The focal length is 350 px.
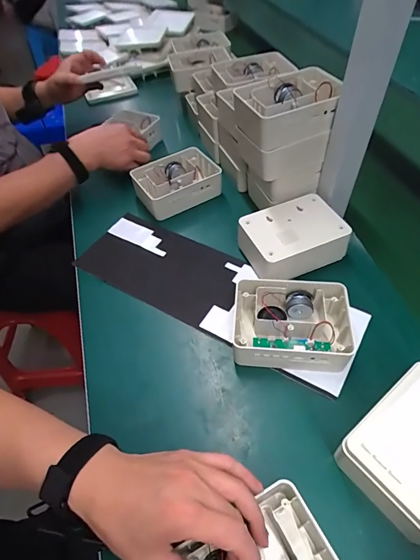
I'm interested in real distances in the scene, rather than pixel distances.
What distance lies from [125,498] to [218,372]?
0.645 feet

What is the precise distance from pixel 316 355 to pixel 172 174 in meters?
0.44

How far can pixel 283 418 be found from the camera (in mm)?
401

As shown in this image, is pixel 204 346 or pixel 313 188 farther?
pixel 313 188

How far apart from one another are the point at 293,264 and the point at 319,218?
0.09 metres

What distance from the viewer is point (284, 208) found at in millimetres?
542

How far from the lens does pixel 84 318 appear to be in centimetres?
51.4

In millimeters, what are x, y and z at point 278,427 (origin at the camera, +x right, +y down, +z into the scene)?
(76, 165, 396)

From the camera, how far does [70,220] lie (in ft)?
2.28

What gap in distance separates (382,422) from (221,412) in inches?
6.69

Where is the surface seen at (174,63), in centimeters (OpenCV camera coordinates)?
(-8.9, -53.5, 87.6)

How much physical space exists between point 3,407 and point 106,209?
433 mm

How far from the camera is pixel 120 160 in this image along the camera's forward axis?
26.79 inches

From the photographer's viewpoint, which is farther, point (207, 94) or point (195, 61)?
point (195, 61)

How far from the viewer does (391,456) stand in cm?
32.7

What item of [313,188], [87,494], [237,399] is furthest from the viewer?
[313,188]

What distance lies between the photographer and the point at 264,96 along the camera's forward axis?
0.51m

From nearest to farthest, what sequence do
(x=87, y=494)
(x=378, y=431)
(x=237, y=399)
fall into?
(x=87, y=494) < (x=378, y=431) < (x=237, y=399)

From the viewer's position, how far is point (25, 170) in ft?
1.97

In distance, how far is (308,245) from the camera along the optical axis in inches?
19.36

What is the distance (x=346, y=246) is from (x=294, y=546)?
37.8 centimetres

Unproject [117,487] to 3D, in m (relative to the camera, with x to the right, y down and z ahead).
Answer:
(-0.072, 0.161, 0.275)

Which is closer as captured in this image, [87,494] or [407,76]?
[87,494]
